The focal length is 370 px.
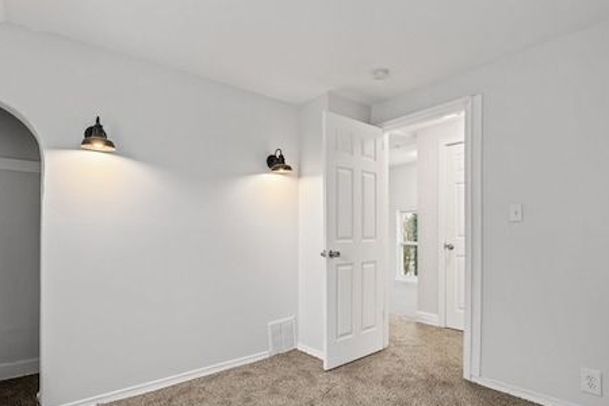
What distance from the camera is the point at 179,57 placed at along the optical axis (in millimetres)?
2615

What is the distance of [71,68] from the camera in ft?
7.55

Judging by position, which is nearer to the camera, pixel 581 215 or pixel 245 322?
pixel 581 215

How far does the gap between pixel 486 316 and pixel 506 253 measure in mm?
474

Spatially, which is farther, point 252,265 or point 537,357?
point 252,265

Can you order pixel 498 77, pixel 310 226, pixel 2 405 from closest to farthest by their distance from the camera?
pixel 2 405
pixel 498 77
pixel 310 226

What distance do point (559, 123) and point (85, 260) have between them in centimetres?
313

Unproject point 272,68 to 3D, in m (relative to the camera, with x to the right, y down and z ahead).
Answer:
(-0.25, -1.00, 2.84)

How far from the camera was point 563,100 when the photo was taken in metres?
2.50

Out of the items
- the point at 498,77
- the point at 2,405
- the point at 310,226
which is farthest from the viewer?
the point at 310,226

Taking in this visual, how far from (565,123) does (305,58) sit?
1721mm

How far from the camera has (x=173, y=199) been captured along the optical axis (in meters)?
2.67

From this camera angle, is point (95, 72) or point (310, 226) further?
point (310, 226)

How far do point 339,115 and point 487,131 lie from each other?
112cm

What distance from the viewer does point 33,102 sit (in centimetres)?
214

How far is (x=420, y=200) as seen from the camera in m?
4.76

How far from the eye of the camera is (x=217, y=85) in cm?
302

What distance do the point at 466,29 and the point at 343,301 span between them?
6.74ft

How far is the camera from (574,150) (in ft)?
7.99

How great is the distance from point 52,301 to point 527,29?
10.9 feet

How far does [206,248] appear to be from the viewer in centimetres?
282

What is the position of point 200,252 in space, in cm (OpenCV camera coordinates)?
(-82, 39, 279)

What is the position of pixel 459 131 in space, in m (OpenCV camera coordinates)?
(1.73, -0.78, 4.40)
